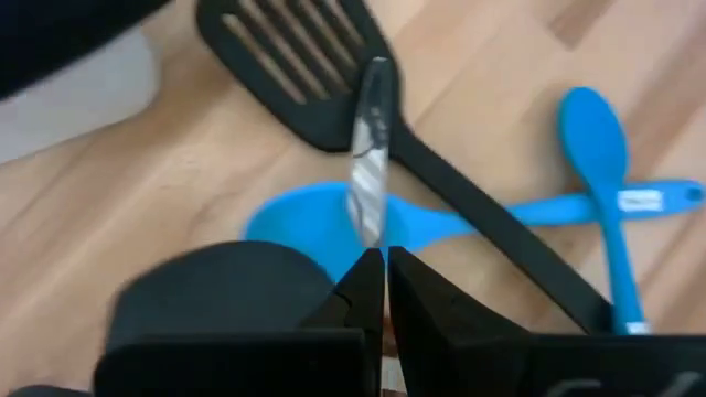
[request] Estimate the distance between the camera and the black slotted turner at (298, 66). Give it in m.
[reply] About 0.194 m.
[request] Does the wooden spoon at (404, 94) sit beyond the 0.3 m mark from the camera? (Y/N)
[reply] The camera can't see the wooden spoon from here.
